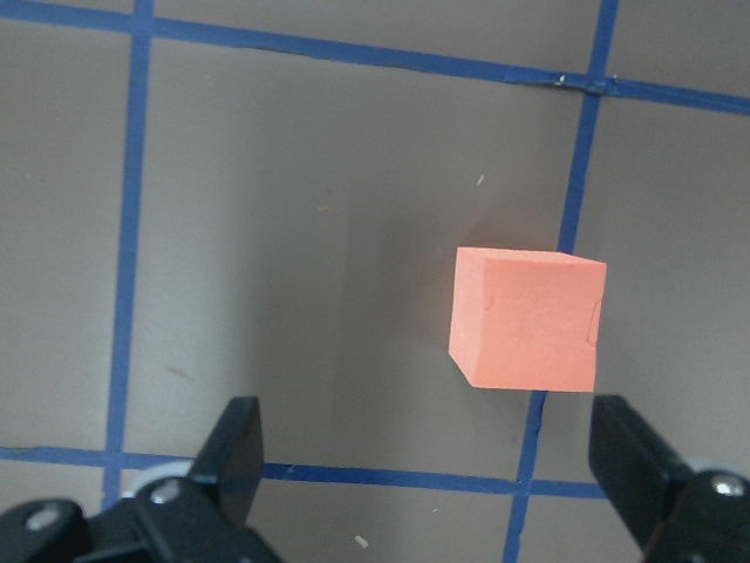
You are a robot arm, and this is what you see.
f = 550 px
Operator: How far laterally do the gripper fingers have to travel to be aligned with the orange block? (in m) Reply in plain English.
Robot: My estimate is 0.053 meters to the right.
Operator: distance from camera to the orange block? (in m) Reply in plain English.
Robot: It's roughly 0.257 meters from the lens.
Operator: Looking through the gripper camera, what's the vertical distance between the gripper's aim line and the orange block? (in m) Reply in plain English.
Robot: That's 0.006 meters up, gripper frame.
